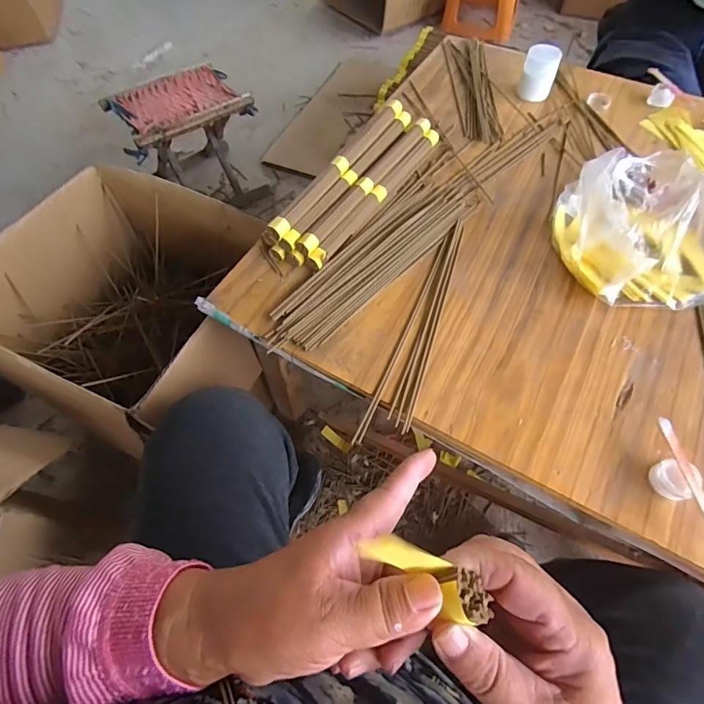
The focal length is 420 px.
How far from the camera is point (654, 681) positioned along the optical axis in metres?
0.34

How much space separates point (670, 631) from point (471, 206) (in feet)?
1.71

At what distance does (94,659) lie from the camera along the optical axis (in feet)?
0.64

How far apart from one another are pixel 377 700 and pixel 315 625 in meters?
0.12

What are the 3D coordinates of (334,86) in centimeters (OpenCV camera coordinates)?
(-6.4, -94.0, 148.5)

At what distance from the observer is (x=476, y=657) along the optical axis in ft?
0.57

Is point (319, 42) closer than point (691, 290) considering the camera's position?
No

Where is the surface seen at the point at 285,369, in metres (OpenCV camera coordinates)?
(-0.111, 0.030, 0.693)

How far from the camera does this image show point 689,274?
0.53 m

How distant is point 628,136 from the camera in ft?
2.23

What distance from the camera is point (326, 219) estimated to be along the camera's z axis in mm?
564

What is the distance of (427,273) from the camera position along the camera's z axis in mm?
554

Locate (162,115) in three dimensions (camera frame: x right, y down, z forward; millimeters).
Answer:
(-460, -573, 1014)

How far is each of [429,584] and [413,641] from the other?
4.1 cm

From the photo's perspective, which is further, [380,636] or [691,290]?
[691,290]

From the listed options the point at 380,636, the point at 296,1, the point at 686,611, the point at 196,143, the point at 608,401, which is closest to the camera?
the point at 380,636

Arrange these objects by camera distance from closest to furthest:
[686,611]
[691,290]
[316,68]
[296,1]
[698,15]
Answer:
[686,611] < [691,290] < [698,15] < [316,68] < [296,1]

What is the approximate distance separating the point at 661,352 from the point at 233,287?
0.52 metres

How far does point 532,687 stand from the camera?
0.17m

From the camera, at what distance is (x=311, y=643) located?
0.17m

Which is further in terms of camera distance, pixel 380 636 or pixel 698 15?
pixel 698 15

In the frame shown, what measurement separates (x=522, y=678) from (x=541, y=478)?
28.1 centimetres

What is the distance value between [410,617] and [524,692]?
0.177ft
